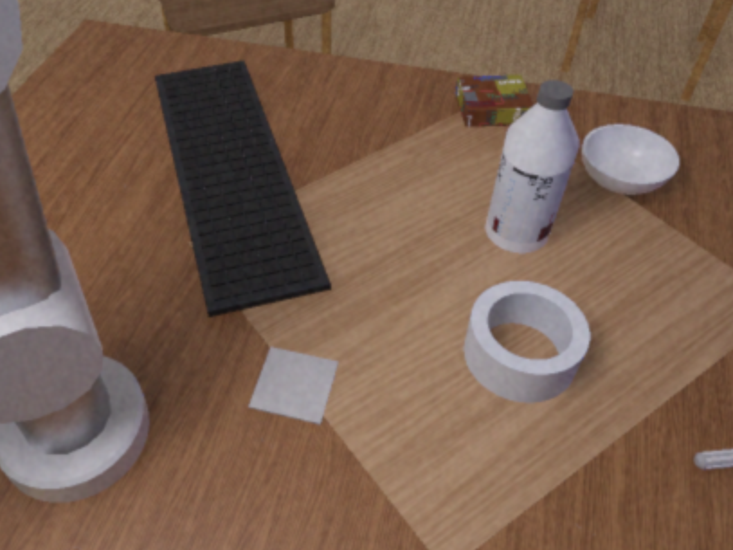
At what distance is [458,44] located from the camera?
2545 mm

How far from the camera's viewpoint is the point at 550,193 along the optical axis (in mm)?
726

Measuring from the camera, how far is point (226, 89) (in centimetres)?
94.3

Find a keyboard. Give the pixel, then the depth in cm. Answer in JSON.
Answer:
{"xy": [236, 192], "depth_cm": 81.7}

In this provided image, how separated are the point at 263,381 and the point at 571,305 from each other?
11.66 inches

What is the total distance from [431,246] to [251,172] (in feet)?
0.758

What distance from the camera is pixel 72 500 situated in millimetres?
580

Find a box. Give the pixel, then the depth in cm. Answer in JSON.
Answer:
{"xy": [492, 100], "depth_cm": 92.6}

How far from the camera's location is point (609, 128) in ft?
2.879

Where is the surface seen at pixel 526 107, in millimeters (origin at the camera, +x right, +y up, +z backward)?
(202, 213, -918)

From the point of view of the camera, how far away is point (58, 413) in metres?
0.533

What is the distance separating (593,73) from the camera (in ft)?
8.026

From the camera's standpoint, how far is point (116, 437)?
23.12 inches

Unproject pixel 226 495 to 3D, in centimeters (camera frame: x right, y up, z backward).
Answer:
(-11.9, -18.5, -59.7)

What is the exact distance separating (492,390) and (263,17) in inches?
54.80
